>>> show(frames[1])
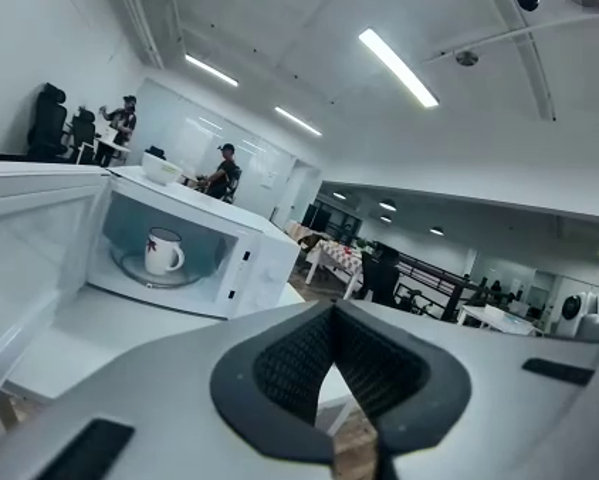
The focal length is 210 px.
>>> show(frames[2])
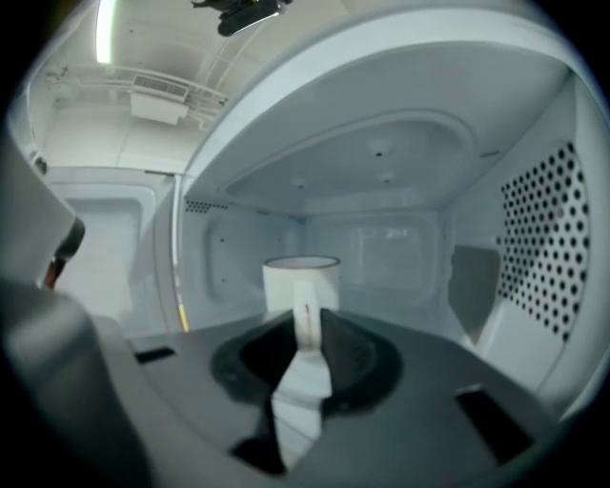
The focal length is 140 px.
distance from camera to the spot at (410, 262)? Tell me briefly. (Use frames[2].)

Roughly 0.22 m.

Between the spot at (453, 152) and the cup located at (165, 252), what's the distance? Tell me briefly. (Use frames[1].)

About 3.63 m apart.

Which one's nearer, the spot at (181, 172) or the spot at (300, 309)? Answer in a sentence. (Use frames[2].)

The spot at (300, 309) is nearer the lens.

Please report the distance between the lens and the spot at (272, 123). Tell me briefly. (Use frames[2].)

About 0.05 m.

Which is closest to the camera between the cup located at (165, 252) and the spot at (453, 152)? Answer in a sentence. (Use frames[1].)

The cup located at (165, 252) is the nearer one.

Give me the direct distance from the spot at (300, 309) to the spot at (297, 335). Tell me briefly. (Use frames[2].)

Somewhere around 0.02 m.

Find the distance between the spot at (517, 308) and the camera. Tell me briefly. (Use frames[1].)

Around 3.03 m.

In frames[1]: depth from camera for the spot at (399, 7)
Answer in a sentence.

It's roughly 1.39 m from the lens.

